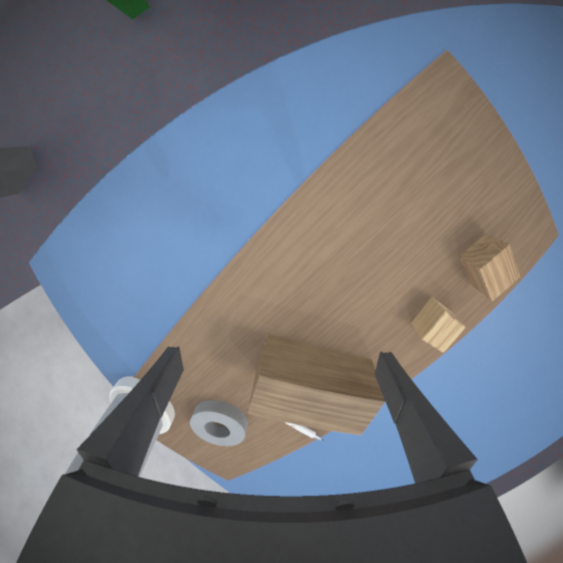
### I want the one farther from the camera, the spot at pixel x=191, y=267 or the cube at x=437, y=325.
the spot at pixel x=191, y=267

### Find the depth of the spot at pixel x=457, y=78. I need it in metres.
about 0.157 m

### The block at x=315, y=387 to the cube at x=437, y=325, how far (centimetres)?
about 11.5 cm

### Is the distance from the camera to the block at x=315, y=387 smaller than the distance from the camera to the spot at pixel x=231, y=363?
yes

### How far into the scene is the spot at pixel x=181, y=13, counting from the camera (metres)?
about 0.782 m

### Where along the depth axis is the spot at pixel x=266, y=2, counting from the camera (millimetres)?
about 761 mm

